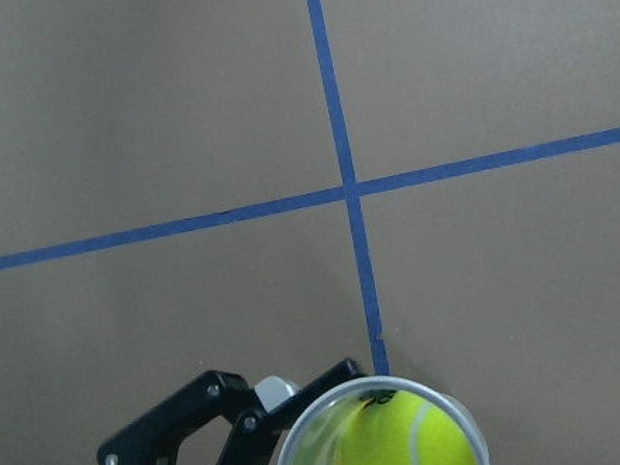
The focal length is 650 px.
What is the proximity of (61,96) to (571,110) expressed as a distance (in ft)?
1.27

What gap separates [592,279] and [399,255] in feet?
0.41

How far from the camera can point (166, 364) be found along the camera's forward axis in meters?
0.47

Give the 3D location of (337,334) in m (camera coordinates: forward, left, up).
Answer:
(0.452, -0.019, -0.071)

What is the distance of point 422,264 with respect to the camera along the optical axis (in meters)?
0.45

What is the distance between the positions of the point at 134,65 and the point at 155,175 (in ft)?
0.30

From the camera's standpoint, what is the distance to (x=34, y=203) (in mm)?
512

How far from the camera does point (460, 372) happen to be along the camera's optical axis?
433 millimetres

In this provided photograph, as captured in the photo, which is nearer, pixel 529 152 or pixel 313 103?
pixel 529 152

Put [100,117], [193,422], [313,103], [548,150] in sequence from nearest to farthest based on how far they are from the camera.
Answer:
1. [193,422]
2. [548,150]
3. [313,103]
4. [100,117]

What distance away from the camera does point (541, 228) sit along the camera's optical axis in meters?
0.44

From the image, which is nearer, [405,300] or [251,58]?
[405,300]

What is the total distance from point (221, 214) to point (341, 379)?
24.3cm

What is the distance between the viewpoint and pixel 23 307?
50.1 centimetres

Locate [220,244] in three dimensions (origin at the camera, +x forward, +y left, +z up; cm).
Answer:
(47.7, 6.5, -0.9)

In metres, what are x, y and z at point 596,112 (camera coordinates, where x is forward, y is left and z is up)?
(0.439, -0.196, 0.082)

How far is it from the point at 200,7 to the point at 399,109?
0.18 metres

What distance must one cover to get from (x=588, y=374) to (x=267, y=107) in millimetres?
288

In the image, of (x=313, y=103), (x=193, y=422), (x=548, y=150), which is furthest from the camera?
(x=313, y=103)

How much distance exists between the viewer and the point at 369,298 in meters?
0.45

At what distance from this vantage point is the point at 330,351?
17.77 inches

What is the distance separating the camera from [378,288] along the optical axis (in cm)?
45.1
